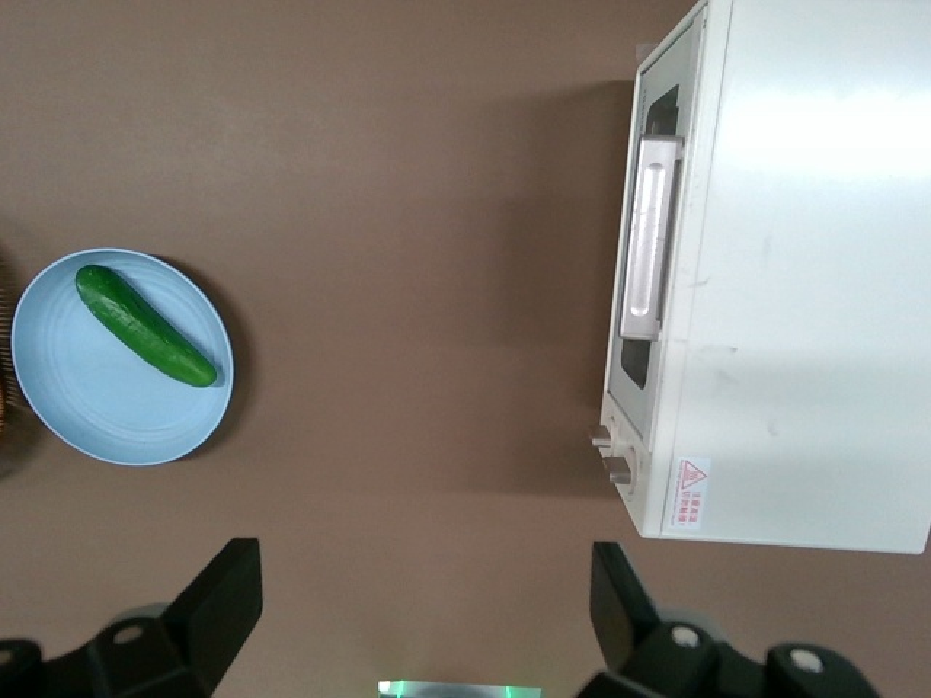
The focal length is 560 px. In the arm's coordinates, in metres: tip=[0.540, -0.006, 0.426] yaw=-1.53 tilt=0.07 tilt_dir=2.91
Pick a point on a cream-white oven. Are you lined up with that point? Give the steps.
Cream-white oven: pixel (792, 278)
Spot straight below the gripper: (471, 321)
Error right in the image ≈ 0.210 m
Error up in the image ≈ 0.053 m
Image right, in the arm's axes = (cos(yaw), sin(yaw)) = (cos(-1.53), sin(-1.53)) = (0.041, -0.999)
Image up, in the arm's axes = (-sin(yaw), cos(yaw)) = (0.999, 0.041)
Move = error right × image right + error up × image up = 0.210 × (0.041, -0.999) + 0.053 × (0.999, 0.041) = (0.062, -0.208) m
Target = tip + move = (0.540, -0.006) + (0.062, -0.208) = (0.602, -0.214) m
Distance to move = √(0.062² + (-0.208)²) = 0.217 m
Lined up (within 0.02 m)? 0.217 ≥ 0.02, so no
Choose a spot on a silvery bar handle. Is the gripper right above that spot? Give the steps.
Silvery bar handle: pixel (648, 234)
Spot straight below the gripper: (471, 321)
Error right in the image ≈ 0.122 m
Error up in the image ≈ 0.083 m
Image right, in the arm's axes = (cos(yaw), sin(yaw)) = (cos(-1.53), sin(-1.53)) = (0.041, -0.999)
Image up, in the arm's axes = (-sin(yaw), cos(yaw)) = (0.999, 0.041)
Move = error right × image right + error up × image up = 0.122 × (0.041, -0.999) + 0.083 × (0.999, 0.041) = (0.088, -0.118) m
Target = tip + move = (0.540, -0.006) + (0.088, -0.118) = (0.628, -0.124) m
Distance to move = √(0.088² + (-0.118)²) = 0.147 m
Lined up (within 0.02 m)? 0.147 ≥ 0.02, so no
